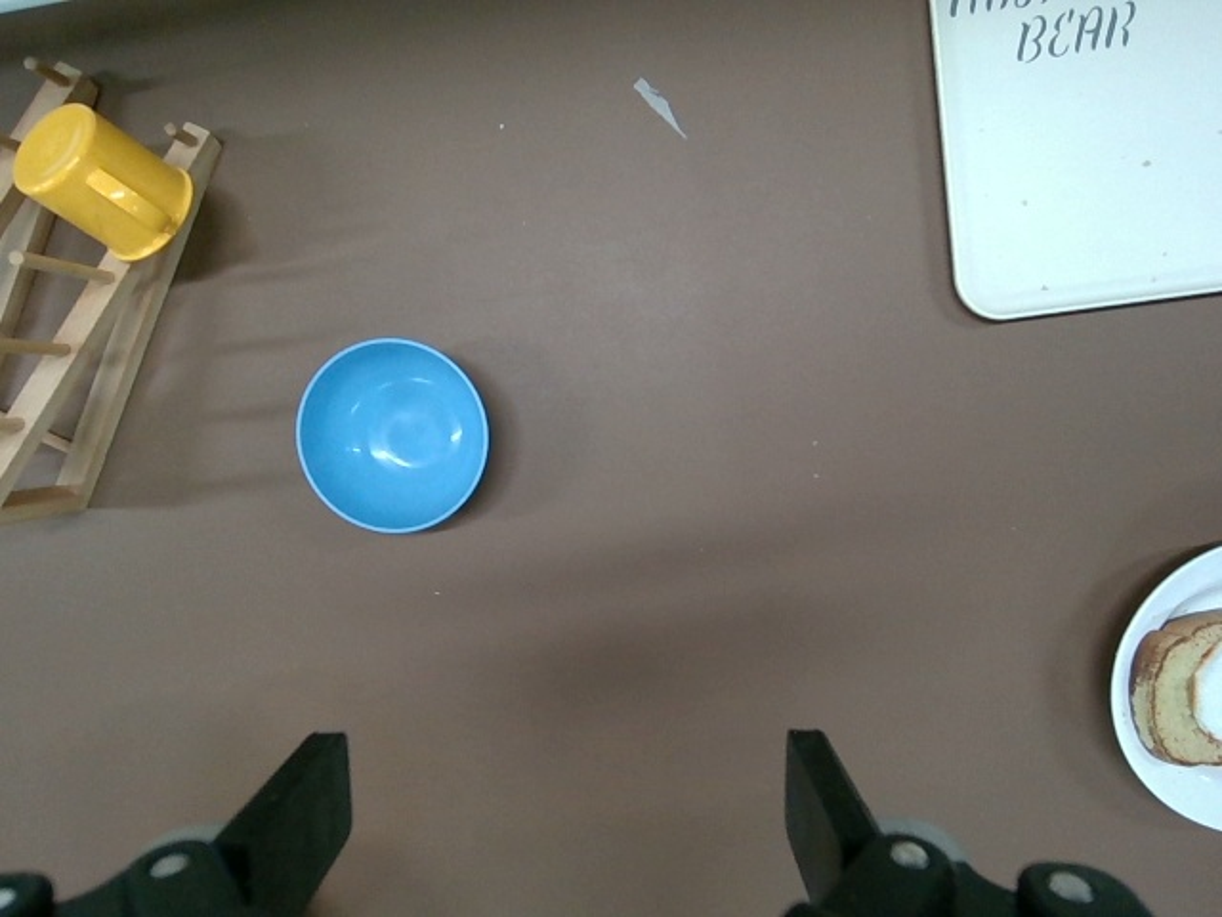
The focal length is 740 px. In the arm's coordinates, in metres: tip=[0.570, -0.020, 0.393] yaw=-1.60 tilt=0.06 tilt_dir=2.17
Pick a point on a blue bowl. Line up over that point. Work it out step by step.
Blue bowl: at (392, 421)
Going straight down, the gripper lands at: (628, 484)
Error right in the picture ≈ -0.176 m
Error up in the picture ≈ 0.053 m
Picture right, in the arm's axes = (cos(yaw), sin(yaw)) = (cos(-1.60), sin(-1.60)) = (-0.029, -1.000)
Picture up, in the arm's axes = (-sin(yaw), cos(yaw)) = (1.000, -0.029)
Move = error right * picture right + error up * picture up = -0.176 * (-0.029, -1.000) + 0.053 * (1.000, -0.029) = (0.058, 0.174) m
Goal = tip + move = (0.570, -0.020) + (0.058, 0.174) = (0.628, 0.154) m
Distance to move = sqrt(0.058^2 + 0.174^2) = 0.183 m
Lined up before the move (within 0.02 m)? 0.183 >= 0.02, so no
